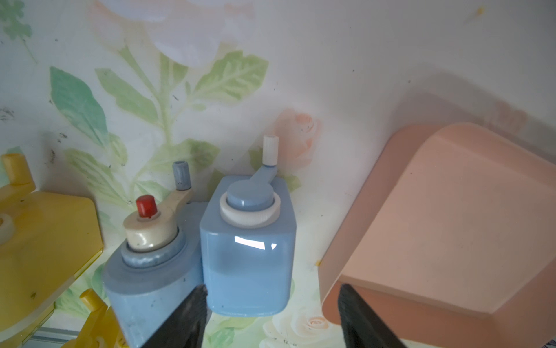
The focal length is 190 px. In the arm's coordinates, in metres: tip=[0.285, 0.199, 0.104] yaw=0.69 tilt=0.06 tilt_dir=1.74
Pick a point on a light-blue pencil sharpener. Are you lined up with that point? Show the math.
Light-blue pencil sharpener: at (248, 221)
Spot straight below the gripper: (273, 268)
Gap right in the image: about -0.014 m
Gap up in the image: about 0.023 m
Image right, in the arm's axes = (cos(yaw), sin(yaw)) = (cos(0.69), sin(0.69)) = (0.771, 0.637)
Image up, in the arm's axes = (-sin(yaw), cos(yaw)) = (-0.637, 0.771)
Move = gap right * image right + gap up * image up = -0.014 * (0.771, 0.637) + 0.023 * (-0.637, 0.771) = (-0.025, 0.009) m
New position = tip + move = (0.285, 0.199) + (-0.025, 0.009) = (0.260, 0.208) m
Distance to move = sqrt((-0.025)^2 + 0.009^2) = 0.027 m
Lined up (within 0.02 m)? 0.027 >= 0.02, so no
